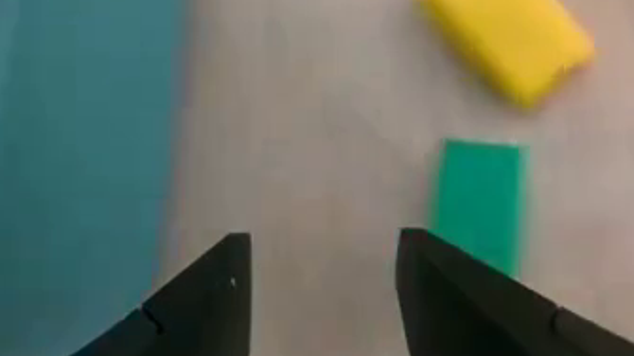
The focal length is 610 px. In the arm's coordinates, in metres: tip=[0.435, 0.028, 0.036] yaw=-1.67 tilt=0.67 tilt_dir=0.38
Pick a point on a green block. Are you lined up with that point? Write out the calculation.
Green block: pixel (477, 199)
Going straight down, the gripper lands at: (360, 261)
Offset right in the picture ~ 0.027 m
Offset up in the picture ~ 0.012 m
Picture right, in the arm's axes = (cos(yaw), sin(yaw)) = (cos(-1.67), sin(-1.67)) = (-0.099, -0.995)
Picture up, in the arm's axes = (-sin(yaw), cos(yaw)) = (0.995, -0.099)
Move = offset right * picture right + offset up * picture up = 0.027 * (-0.099, -0.995) + 0.012 * (0.995, -0.099) = (0.009, -0.028) m
New position = tip + move = (0.435, 0.028) + (0.009, -0.028) = (0.444, 0.000) m
Length of the move = sqrt(0.009**2 + (-0.028)**2) = 0.029 m
Lined up (within 0.02 m)? 0.029 >= 0.02, so no
